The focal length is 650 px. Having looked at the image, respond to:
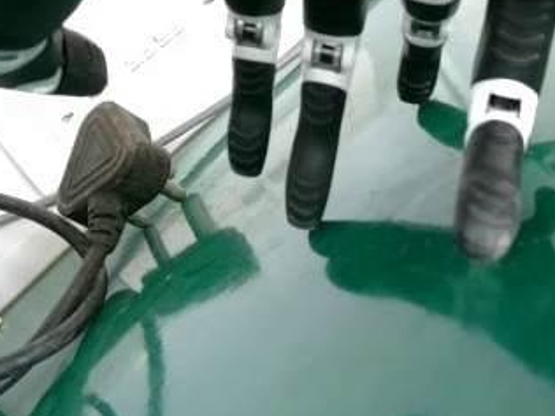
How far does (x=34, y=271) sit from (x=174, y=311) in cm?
15.3

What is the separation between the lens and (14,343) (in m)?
0.226

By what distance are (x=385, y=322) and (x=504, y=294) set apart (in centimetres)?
2.0

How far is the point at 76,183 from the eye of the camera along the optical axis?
22.0 centimetres

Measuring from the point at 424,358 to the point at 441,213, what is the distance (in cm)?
3.5

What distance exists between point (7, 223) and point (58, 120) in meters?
0.057

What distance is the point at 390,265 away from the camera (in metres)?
0.108

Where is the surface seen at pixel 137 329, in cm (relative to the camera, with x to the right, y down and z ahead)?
(-3.4, 3.0, 15.9)

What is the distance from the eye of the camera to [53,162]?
298mm

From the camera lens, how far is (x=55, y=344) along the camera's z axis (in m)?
0.171

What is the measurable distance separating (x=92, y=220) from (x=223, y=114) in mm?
127

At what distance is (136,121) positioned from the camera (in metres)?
0.224

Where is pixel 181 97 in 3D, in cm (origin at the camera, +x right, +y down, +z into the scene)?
(-5.0, -5.5, 33.3)

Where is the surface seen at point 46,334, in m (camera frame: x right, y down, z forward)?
(-0.063, 0.035, 0.175)

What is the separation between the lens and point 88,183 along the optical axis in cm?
21.5

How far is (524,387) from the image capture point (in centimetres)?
6.8

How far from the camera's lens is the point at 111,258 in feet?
0.751
